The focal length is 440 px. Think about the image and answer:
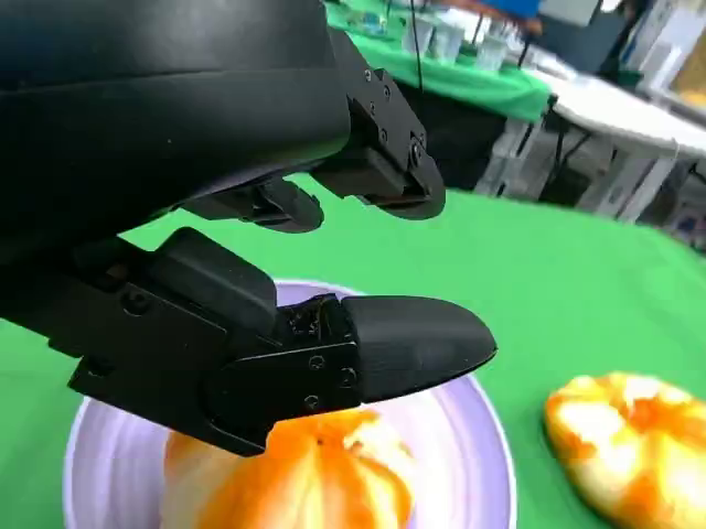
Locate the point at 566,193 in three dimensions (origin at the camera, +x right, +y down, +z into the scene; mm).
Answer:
(1190, -421, 2483)

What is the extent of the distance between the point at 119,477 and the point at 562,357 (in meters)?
0.290

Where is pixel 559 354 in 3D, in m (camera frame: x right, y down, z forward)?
(0.151, 0.067, 0.326)

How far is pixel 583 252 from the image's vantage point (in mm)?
478

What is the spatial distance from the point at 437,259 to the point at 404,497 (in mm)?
248

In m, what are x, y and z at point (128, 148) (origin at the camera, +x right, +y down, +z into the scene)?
(-0.030, -0.015, 0.056)

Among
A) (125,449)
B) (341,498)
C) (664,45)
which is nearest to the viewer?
(341,498)

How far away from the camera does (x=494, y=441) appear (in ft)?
0.729

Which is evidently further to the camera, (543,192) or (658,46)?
(658,46)

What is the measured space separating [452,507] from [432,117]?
0.743m

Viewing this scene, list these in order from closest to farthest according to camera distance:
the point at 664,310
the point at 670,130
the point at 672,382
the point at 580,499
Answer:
the point at 580,499
the point at 672,382
the point at 664,310
the point at 670,130

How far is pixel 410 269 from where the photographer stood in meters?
0.373

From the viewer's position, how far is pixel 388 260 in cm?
37.7

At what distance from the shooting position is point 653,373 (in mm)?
333

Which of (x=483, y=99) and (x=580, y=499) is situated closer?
(x=580, y=499)

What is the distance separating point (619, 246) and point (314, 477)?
495 millimetres

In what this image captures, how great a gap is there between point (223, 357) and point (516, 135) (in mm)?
899

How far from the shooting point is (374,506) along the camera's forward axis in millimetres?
161

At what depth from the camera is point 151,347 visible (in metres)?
0.085

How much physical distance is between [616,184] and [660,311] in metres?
0.809

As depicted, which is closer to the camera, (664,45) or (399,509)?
(399,509)

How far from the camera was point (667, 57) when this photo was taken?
449.8 cm

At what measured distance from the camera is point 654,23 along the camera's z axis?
176.09 inches
